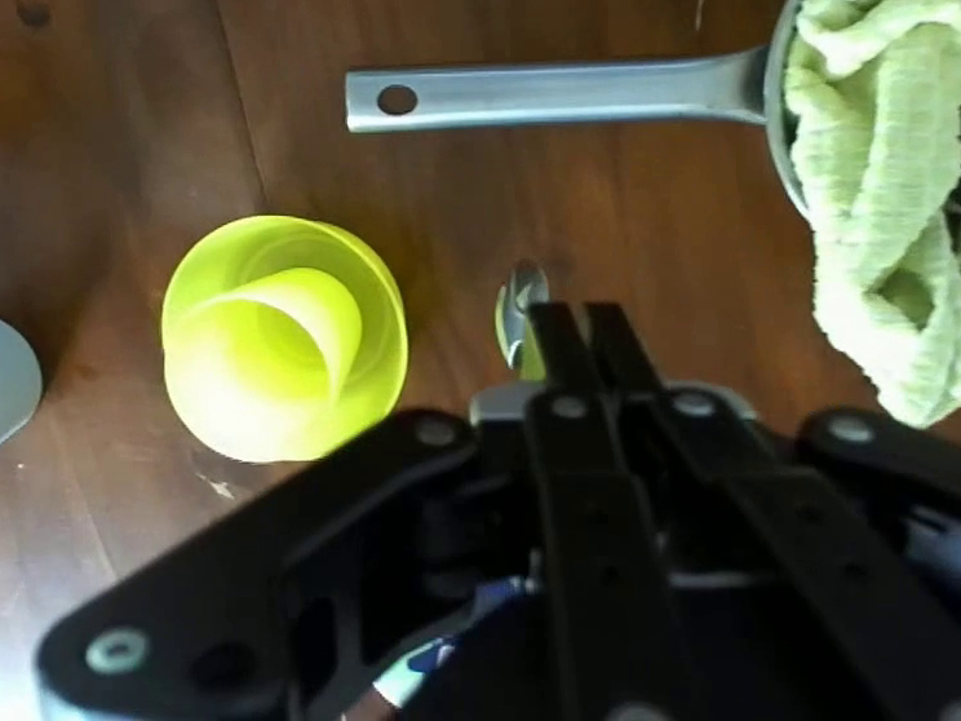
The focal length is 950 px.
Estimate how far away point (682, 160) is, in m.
0.43
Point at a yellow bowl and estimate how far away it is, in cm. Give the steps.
Position in the image: (283, 367)
Opposite edges: (164, 348), (404, 327)
Size in the image = √((404 − 164)² + (348 − 327)²) = 241 px
Actual size ≈ 11.5 cm
Distance = focal length × actual size / size in the image = 950 × 11.5 / 241 = 45.3 cm
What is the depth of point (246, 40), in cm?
45.7
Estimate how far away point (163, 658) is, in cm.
8.4
